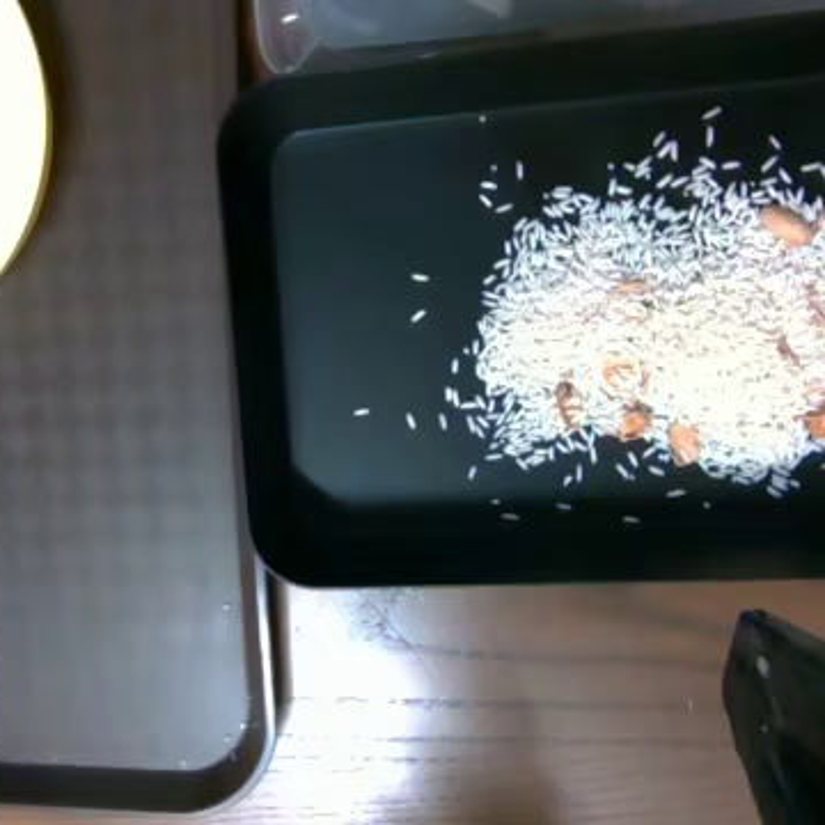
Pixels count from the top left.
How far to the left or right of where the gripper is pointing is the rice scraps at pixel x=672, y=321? 4.9 inches right
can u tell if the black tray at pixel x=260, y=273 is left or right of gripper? left
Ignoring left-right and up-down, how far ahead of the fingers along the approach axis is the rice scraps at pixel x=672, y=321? 7.9 inches
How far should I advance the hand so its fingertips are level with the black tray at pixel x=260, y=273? 8.9 inches
